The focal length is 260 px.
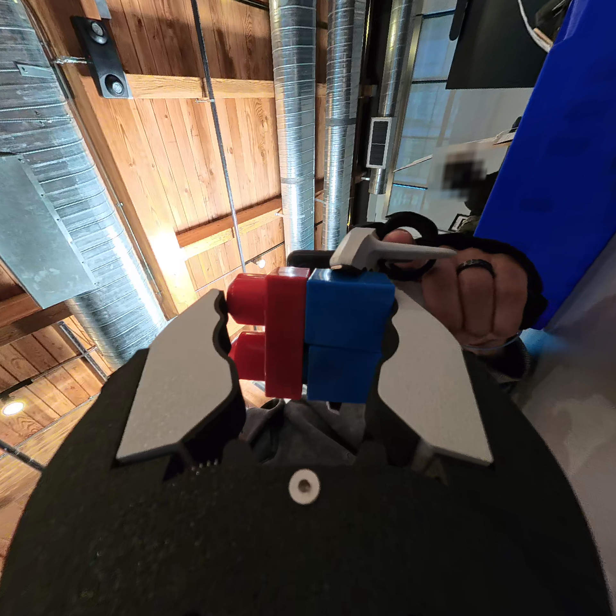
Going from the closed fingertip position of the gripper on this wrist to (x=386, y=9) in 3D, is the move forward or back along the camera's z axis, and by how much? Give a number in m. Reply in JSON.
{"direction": "forward", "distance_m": 3.445}

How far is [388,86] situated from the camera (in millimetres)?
3741

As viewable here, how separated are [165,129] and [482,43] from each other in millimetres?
3305

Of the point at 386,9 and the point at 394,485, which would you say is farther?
the point at 386,9

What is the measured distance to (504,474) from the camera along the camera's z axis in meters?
0.055

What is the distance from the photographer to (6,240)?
1.199m

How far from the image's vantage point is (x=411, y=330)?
9.6 cm

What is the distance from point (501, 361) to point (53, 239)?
1.891 metres

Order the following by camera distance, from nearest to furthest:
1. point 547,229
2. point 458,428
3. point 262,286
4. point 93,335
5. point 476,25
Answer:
point 458,428 < point 262,286 < point 547,229 < point 93,335 < point 476,25

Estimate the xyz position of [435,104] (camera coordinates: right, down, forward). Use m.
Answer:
(2.068, -3.288, 4.180)

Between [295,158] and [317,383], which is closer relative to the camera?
[317,383]

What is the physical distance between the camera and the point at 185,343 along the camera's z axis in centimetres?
8.9

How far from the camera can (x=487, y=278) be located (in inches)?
6.53

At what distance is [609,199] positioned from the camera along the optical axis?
0.218 metres

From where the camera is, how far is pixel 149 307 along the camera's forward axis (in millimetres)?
1895

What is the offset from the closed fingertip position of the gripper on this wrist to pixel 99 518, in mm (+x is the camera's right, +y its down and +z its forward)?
(-38, 49, -95)

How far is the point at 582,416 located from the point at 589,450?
27 millimetres

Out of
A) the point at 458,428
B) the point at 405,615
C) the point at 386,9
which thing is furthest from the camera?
the point at 386,9

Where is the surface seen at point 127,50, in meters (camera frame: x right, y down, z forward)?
(-1.310, -1.869, 1.879)

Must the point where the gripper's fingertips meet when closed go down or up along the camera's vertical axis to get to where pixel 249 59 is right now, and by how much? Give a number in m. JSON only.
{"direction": "up", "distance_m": 2.538}

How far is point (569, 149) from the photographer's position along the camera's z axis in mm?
215

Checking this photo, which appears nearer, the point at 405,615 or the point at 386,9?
the point at 405,615

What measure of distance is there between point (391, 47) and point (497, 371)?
4.944 meters

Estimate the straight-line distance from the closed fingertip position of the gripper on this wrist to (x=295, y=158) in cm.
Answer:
312.9

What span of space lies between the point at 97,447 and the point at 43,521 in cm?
1.4

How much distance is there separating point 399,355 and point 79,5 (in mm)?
2516

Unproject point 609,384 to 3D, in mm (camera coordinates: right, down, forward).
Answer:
(176, 44, 150)
